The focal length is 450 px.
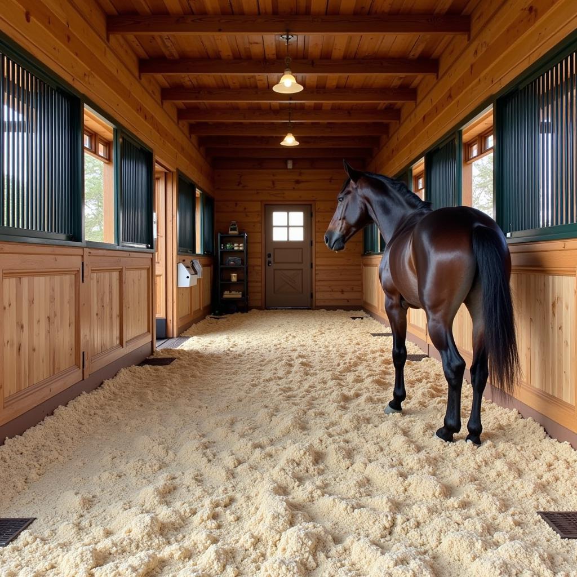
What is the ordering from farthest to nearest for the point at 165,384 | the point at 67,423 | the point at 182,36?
the point at 182,36 → the point at 165,384 → the point at 67,423

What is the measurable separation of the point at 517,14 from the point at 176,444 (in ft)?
10.3

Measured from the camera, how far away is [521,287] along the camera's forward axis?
261cm

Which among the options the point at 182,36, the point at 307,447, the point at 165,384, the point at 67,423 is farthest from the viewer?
the point at 182,36

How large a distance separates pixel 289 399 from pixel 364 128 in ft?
16.7

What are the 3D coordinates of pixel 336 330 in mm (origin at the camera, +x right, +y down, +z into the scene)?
(636, 561, 6055)

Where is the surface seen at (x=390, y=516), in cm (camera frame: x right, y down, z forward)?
(33, 75, 148)

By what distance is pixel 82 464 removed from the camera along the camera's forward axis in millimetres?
1972

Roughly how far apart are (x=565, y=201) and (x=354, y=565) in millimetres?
2010

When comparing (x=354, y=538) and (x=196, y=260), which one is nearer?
(x=354, y=538)

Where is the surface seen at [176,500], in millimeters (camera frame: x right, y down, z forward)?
(-402, 763, 1630)

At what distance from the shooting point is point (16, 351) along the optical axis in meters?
2.25

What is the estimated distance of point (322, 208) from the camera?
8.84 meters

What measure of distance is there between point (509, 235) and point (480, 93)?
1.20 meters

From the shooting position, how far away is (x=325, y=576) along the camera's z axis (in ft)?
3.98

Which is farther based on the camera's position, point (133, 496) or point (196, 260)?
point (196, 260)

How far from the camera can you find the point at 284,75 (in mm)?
3936

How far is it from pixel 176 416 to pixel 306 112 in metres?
4.90

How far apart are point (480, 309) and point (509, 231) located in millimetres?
1031

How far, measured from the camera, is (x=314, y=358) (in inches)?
165

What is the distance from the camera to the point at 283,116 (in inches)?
245

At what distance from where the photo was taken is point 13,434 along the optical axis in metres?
2.18

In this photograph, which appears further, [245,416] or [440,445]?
[245,416]
